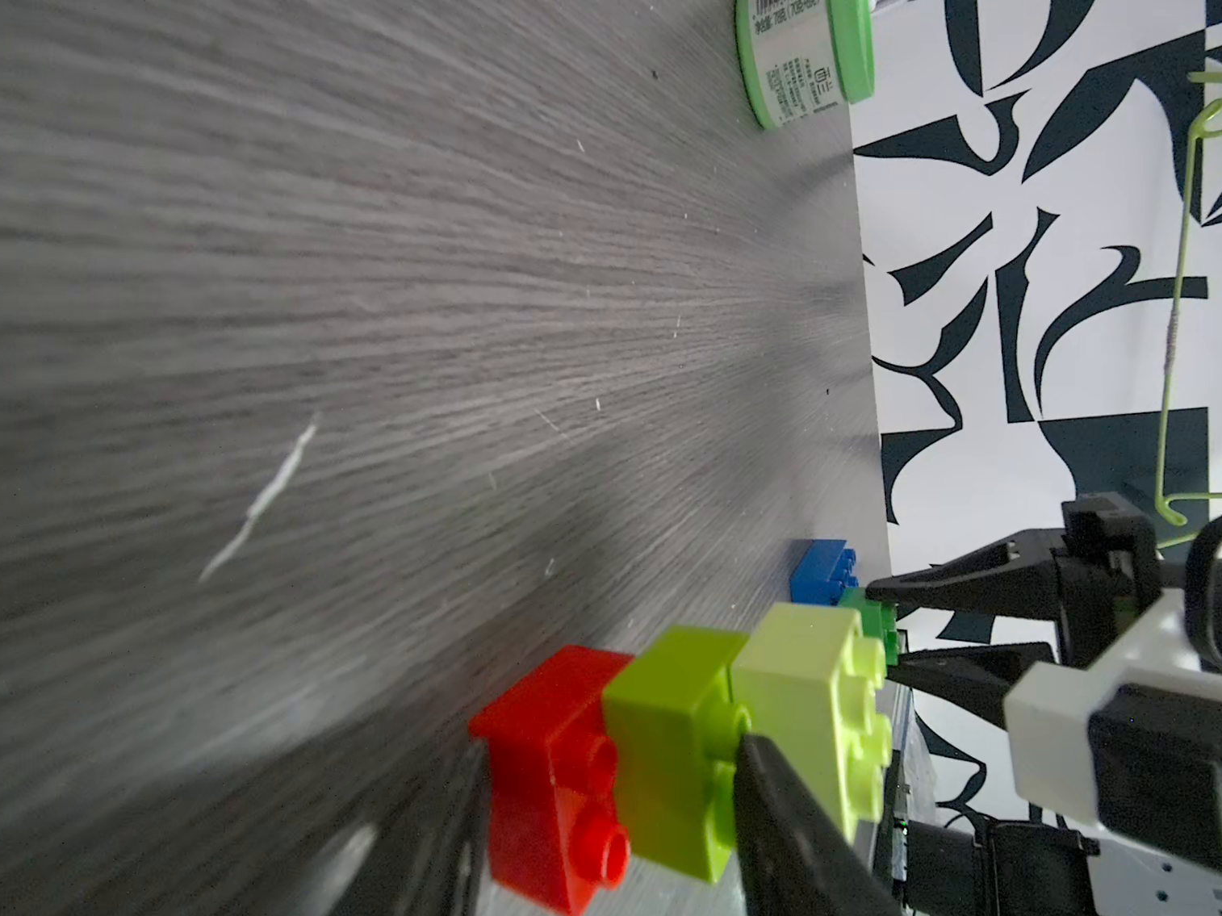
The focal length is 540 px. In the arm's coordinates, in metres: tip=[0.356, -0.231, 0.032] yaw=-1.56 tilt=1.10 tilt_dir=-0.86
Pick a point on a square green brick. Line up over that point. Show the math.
Square green brick: pixel (678, 724)
Going straight down, the gripper lands at: (590, 778)
Offset right in the image: about -0.001 m
Offset up in the image: about 0.011 m
Image right, in the arm's axes = (cos(yaw), sin(yaw)) = (cos(-1.56), sin(-1.56)) = (0.011, -1.000)
Image up, in the arm's axes = (-sin(yaw), cos(yaw)) = (1.000, 0.011)
Move = offset right * image right + offset up * image up = -0.001 * (0.011, -1.000) + 0.011 * (1.000, 0.011) = (0.011, 0.001) m
Goal = tip + move = (0.356, -0.231) + (0.011, 0.001) = (0.367, -0.230) m
Distance to move = sqrt(0.011^2 + 0.001^2) = 0.011 m
Lined up to begin with (within 0.02 m)? 0.011 < 0.02, so yes
